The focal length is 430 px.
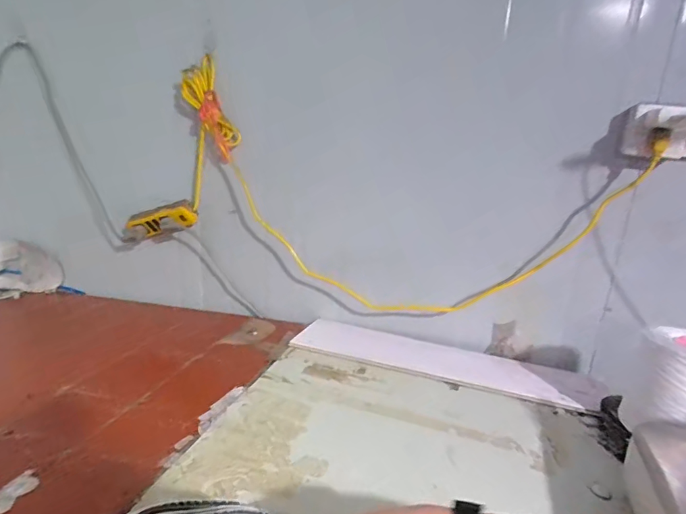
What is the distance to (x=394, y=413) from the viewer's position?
72.3cm

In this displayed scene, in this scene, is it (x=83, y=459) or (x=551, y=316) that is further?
(x=551, y=316)

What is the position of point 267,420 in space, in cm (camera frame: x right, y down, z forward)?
(-12.2, 26.1, 68.5)

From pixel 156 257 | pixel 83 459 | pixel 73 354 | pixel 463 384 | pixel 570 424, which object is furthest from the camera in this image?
pixel 156 257

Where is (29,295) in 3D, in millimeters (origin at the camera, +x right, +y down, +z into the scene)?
(-896, 111, 1223)

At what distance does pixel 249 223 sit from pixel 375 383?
0.50 metres

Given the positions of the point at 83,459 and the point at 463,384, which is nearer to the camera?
the point at 83,459

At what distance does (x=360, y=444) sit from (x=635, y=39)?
768 mm

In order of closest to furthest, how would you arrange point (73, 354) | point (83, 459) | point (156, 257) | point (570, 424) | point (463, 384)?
point (83, 459)
point (570, 424)
point (463, 384)
point (73, 354)
point (156, 257)

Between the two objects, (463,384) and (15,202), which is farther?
(15,202)

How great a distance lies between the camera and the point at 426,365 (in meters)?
1.00

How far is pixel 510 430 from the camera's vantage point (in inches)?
27.34

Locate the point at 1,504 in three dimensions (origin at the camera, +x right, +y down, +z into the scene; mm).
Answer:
(-410, 298, 514)

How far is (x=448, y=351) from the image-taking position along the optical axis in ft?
3.25

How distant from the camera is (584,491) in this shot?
1.969 feet

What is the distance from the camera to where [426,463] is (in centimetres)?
62.1

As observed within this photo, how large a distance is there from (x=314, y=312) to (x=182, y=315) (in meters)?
0.38

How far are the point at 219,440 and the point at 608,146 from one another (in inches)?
31.97

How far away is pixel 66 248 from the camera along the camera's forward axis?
1272 mm

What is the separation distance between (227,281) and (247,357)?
11.52 inches

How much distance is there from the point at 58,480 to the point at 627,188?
38.89 inches

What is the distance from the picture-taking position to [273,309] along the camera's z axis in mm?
1084

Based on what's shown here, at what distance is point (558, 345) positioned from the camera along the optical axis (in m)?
0.91
